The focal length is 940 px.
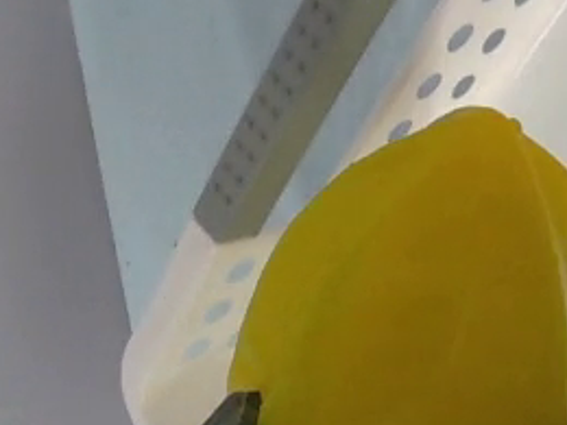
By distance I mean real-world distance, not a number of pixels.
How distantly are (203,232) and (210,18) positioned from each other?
0.408 ft

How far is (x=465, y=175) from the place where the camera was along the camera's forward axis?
4.79 inches

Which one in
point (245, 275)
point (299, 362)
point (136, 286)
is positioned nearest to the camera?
point (299, 362)

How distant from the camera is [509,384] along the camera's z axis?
12.3cm

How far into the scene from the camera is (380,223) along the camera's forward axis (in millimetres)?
125

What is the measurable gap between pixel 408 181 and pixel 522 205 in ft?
0.05

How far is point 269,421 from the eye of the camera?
0.424ft

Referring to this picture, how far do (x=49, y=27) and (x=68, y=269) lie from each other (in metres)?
0.10

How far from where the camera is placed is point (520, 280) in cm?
12.1

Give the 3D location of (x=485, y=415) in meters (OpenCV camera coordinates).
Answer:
(0.027, 0.027, 0.123)

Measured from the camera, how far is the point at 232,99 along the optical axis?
33.1cm

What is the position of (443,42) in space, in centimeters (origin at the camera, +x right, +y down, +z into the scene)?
(3.8, -4.0, 22.2)

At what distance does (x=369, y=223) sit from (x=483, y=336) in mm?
21

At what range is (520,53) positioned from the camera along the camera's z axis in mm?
251

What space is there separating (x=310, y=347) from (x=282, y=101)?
8.9 centimetres

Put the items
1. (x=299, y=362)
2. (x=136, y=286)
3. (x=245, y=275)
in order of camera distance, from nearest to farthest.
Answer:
(x=299, y=362) < (x=245, y=275) < (x=136, y=286)

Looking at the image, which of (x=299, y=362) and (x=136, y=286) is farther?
(x=136, y=286)

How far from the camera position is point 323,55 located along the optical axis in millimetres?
198

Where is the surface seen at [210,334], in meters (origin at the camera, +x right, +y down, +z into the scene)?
(-0.019, 0.033, 0.254)

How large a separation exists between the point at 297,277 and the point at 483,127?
0.113 feet

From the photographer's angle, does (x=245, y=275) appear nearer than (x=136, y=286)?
Yes

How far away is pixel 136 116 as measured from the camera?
364 mm
